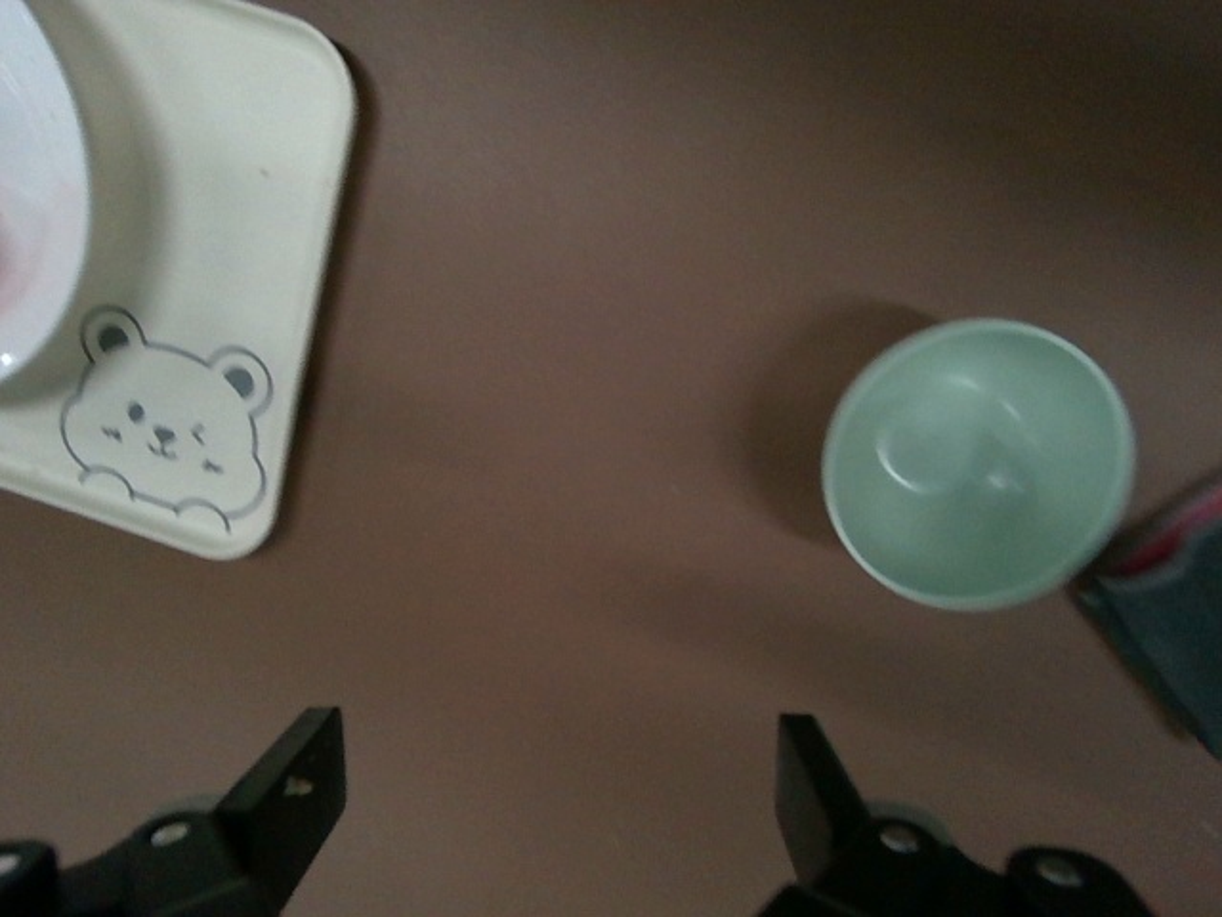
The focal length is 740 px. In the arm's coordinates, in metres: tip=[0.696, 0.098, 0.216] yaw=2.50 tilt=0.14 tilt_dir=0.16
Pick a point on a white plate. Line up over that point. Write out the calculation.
White plate: at (44, 167)
Where the gripper would land: (631, 489)
Gap right in the image ≈ -0.283 m
Gap up in the image ≈ 0.159 m
Image right, in the arm's axes = (cos(yaw), sin(yaw)) = (cos(2.50), sin(2.50)) = (-0.801, 0.598)
Image up, in the arm's axes = (-sin(yaw), cos(yaw)) = (-0.598, -0.801)
Move = gap right · image right + gap up · image up = -0.283 · (-0.801, 0.598) + 0.159 · (-0.598, -0.801) = (0.132, -0.297) m
Goal = tip + move = (0.696, 0.098) + (0.132, -0.297) = (0.828, -0.199) m
Distance to move = √(0.132² + (-0.297)²) = 0.325 m
Lined up to begin with (within 0.02 m)? 0.325 ≥ 0.02, so no
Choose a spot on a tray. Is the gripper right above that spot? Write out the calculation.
Tray: at (146, 425)
Where the gripper would land: (631, 489)
Gap right in the image ≈ -0.256 m
Gap up in the image ≈ 0.031 m
Image right, in the arm's axes = (cos(yaw), sin(yaw)) = (cos(2.50), sin(2.50)) = (-0.801, 0.598)
Image up, in the arm's axes = (-sin(yaw), cos(yaw)) = (-0.598, -0.801)
Move = gap right · image right + gap up · image up = -0.256 · (-0.801, 0.598) + 0.031 · (-0.598, -0.801) = (0.187, -0.178) m
Goal = tip + move = (0.696, 0.098) + (0.187, -0.178) = (0.883, -0.080) m
Distance to move = √(0.187² + (-0.178)²) = 0.258 m
Lined up (within 0.02 m)? 0.258 ≥ 0.02, so no
